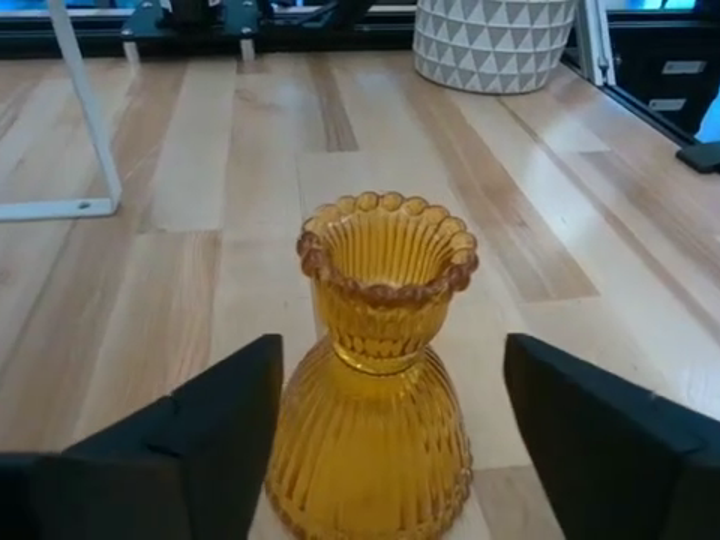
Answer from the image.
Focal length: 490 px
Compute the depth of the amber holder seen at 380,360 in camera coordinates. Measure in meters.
0.112 m
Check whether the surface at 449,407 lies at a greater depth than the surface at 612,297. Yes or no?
No
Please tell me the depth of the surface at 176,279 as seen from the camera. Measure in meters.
0.239 m
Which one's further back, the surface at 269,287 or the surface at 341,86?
The surface at 341,86
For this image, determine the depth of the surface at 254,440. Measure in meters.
0.084 m
